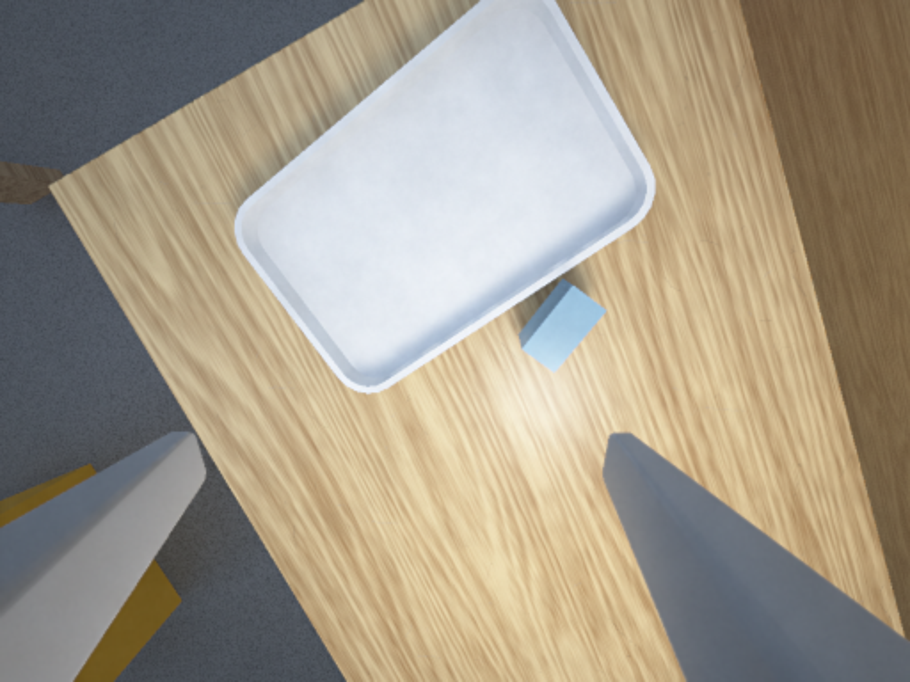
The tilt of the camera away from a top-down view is 15 deg.
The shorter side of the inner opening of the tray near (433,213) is 206 mm.
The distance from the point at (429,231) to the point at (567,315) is 154 mm.
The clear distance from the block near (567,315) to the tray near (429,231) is 10 mm.
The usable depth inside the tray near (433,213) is 28 mm.
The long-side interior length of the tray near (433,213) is 328 mm.
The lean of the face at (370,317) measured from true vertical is 90 deg.
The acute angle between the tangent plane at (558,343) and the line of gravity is 90 deg.
